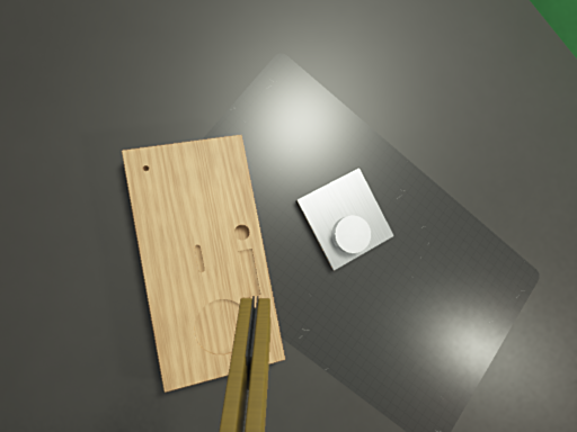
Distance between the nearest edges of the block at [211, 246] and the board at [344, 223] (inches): 1.7
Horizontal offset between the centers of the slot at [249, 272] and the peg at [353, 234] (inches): 4.1
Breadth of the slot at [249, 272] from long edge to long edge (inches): 0.5
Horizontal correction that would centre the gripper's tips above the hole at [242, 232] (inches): 1.4
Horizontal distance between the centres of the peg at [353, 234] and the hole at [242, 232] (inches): 4.1
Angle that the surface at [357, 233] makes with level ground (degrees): 0
